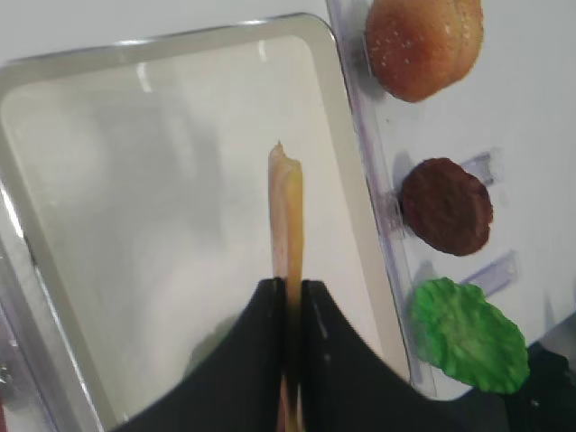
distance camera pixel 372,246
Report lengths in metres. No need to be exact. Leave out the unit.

0.39

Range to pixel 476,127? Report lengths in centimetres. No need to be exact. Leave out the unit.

45

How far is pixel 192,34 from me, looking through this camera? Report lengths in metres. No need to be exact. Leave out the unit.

0.31

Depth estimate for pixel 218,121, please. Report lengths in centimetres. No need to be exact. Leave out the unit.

34

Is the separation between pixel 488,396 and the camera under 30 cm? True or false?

False.

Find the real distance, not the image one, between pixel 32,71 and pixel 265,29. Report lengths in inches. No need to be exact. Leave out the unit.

6

